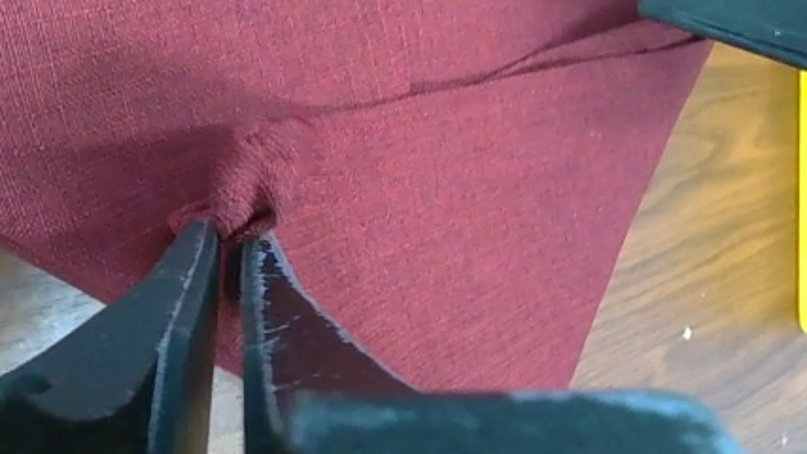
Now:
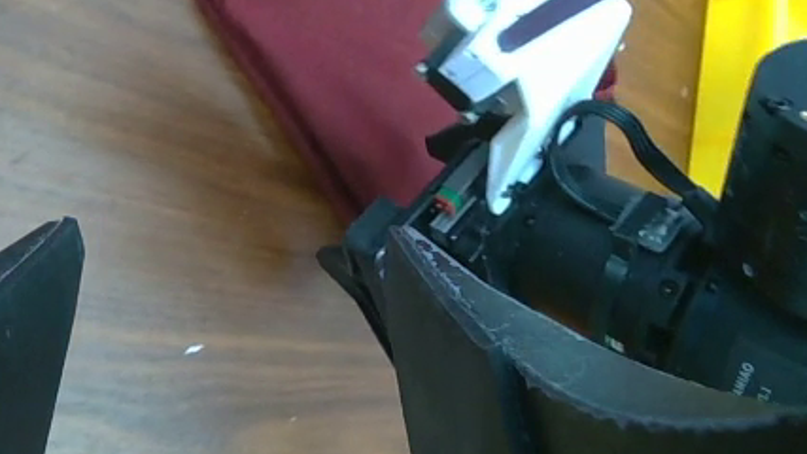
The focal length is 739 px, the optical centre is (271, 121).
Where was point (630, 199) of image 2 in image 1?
moved
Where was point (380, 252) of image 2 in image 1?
moved
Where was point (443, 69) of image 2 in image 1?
moved
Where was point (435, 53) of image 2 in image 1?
moved
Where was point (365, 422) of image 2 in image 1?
out of view
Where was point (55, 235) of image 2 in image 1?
on the gripper
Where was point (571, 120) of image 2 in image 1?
moved
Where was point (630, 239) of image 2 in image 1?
moved
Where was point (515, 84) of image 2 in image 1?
out of view
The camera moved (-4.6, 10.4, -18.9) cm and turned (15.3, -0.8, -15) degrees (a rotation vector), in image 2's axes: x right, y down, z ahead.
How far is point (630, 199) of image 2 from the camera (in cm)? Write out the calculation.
In image 1: it moved, so can't triangulate
Estimated depth ≈ 24.4 cm
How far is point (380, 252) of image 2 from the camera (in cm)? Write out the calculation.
In image 1: it moved, so can't triangulate
Estimated depth ≈ 24.0 cm
